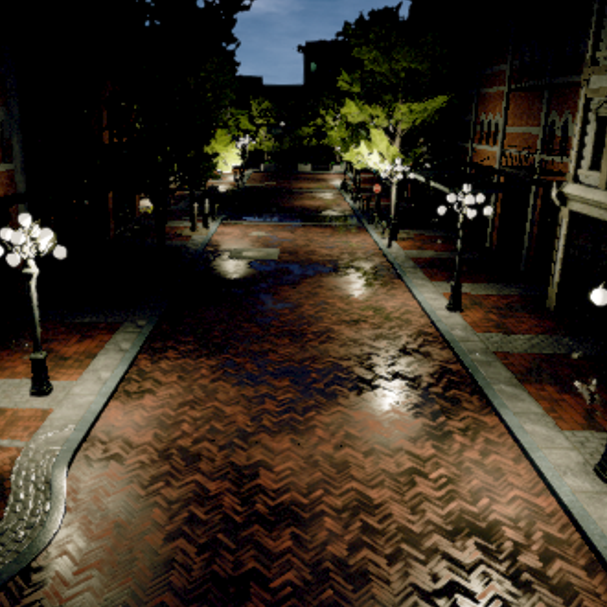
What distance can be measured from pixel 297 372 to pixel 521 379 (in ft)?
15.9

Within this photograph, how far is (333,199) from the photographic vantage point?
41.9 metres

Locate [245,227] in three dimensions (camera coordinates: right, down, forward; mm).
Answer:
(-3171, -4038, 30850)

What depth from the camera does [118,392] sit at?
39.8 ft

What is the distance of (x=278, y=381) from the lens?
42.8 feet

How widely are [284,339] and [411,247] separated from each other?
1255 centimetres

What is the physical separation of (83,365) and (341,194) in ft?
111

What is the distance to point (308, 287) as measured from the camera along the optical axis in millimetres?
20209

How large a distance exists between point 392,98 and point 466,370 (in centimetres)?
1821

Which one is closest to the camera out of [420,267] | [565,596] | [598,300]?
[565,596]

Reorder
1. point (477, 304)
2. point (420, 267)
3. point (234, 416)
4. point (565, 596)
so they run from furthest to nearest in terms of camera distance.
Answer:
point (420, 267) > point (477, 304) > point (234, 416) > point (565, 596)

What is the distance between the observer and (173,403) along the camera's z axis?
11804 mm

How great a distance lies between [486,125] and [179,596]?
25.3 m

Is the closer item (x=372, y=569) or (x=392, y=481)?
(x=372, y=569)

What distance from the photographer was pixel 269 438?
1074cm

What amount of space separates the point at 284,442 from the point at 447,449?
113 inches

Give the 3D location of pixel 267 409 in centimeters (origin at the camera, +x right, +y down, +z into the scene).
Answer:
(-76, 210, 1180)

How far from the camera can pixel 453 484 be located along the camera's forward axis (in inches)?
384

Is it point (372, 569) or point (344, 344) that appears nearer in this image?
point (372, 569)

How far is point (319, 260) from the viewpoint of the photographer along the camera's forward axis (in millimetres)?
24118

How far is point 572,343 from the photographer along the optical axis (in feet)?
51.6

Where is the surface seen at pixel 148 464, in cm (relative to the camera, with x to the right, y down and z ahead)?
(-263, 270, 973)

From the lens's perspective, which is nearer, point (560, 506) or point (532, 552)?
point (532, 552)
